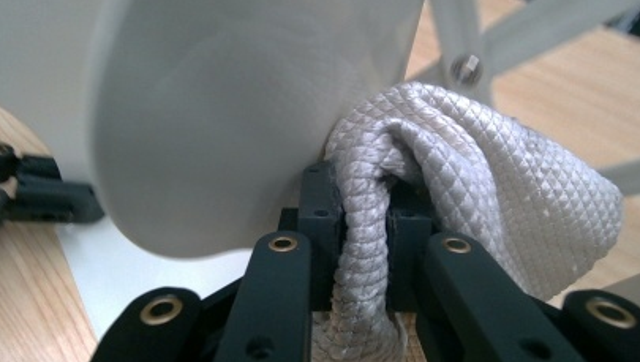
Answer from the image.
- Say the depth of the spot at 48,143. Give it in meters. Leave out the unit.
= 0.152
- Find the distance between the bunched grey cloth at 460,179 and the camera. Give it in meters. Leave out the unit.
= 0.082
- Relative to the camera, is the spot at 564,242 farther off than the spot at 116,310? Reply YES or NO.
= NO
